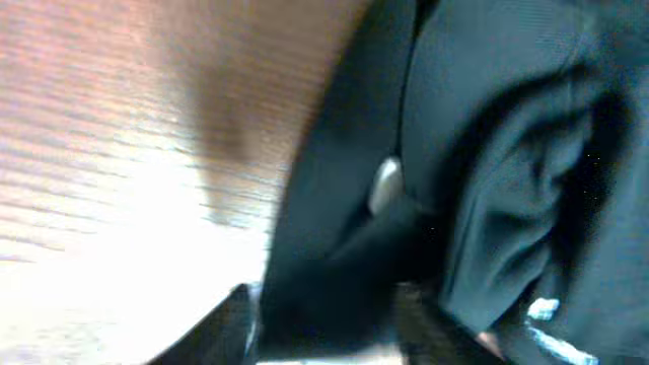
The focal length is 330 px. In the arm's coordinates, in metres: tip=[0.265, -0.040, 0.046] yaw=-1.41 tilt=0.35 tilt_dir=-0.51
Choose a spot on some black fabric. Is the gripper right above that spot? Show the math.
Black fabric: pixel (508, 152)
Spot straight below the gripper: (297, 235)
Offset right in the picture: about 0.100 m
Offset up in the picture: about 0.036 m
Picture right, in the arm's axes = (cos(yaw), sin(yaw)) = (cos(-1.41), sin(-1.41)) = (0.160, -0.987)
Picture up, in the arm's axes = (-sin(yaw), cos(yaw)) = (0.987, 0.160)
Move = offset right * picture right + offset up * picture up = 0.100 * (0.160, -0.987) + 0.036 * (0.987, 0.160) = (0.052, -0.093) m
New position = tip + move = (0.265, -0.040) + (0.052, -0.093) = (0.317, -0.133) m
Length of the move = sqrt(0.052^2 + (-0.093)^2) = 0.107 m
Lined up (within 0.02 m)? 0.107 >= 0.02, so no
